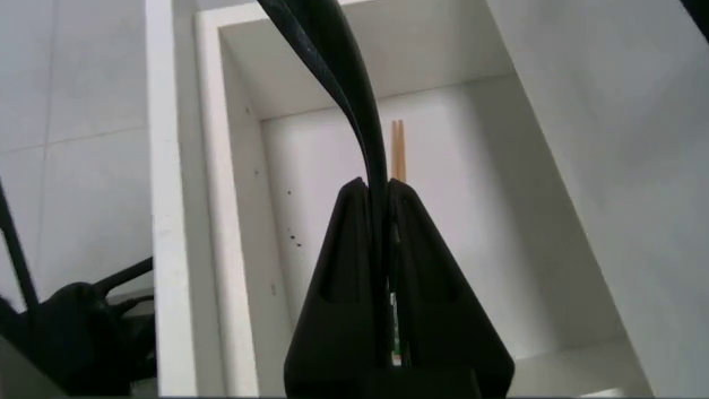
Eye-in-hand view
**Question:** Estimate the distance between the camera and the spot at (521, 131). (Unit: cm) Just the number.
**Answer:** 37.9

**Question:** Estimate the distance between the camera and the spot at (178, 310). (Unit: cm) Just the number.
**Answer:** 18.1

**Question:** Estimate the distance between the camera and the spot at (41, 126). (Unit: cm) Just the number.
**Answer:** 86.6

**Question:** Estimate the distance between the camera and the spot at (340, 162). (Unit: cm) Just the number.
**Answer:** 38.5

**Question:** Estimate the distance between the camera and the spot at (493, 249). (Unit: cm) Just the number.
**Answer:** 34.6

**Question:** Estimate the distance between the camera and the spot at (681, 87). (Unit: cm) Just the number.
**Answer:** 11.8

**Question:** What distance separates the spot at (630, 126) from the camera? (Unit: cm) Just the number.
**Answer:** 14.1

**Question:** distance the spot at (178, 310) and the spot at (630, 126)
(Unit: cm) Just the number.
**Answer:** 21.6

